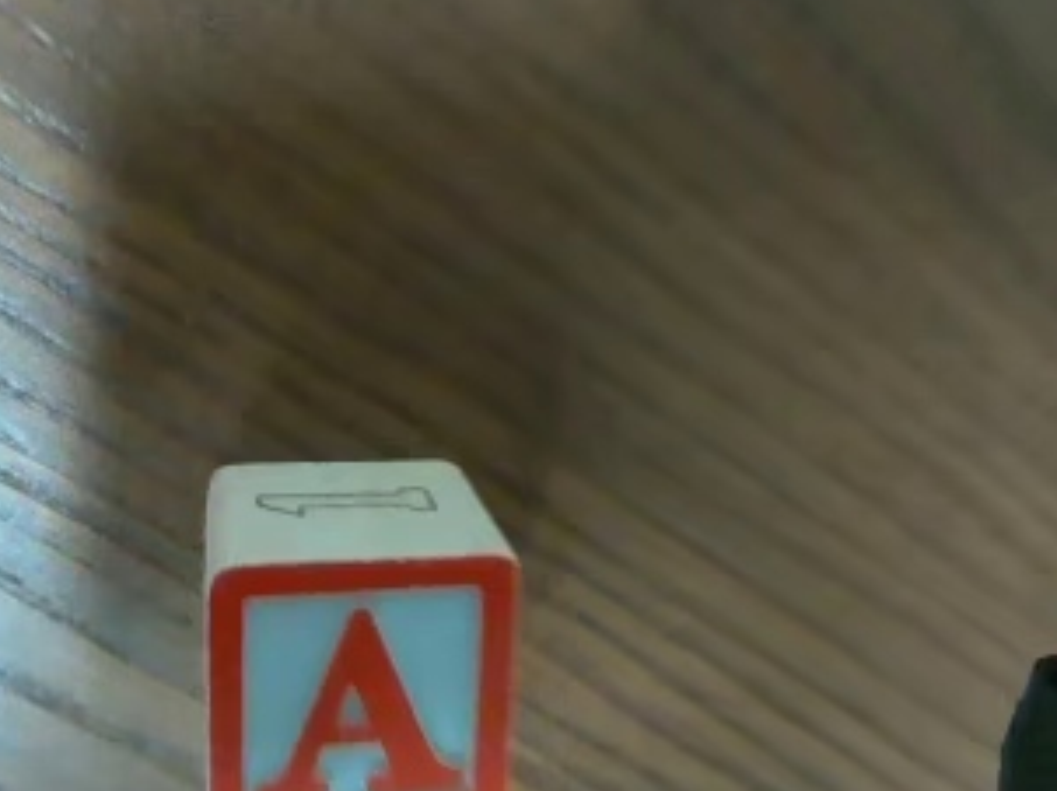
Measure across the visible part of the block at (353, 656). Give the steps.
Actual size ≈ 2.9 cm
Opposite edges: (208, 656), (512, 656)
Size in pixels = 512 - 208 = 304 px
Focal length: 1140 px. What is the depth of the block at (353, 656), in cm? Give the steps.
Distance from the camera = focal length × actual size / size in pixels = 1140 × 2.9 / 304 = 10.9 cm
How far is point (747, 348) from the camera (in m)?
0.148
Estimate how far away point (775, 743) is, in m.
0.159
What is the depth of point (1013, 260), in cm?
15.5
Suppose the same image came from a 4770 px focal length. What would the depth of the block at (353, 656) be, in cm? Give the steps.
Distance from the camera = focal length × actual size / size in pixels = 4770 × 2.9 / 304 = 45.5 cm
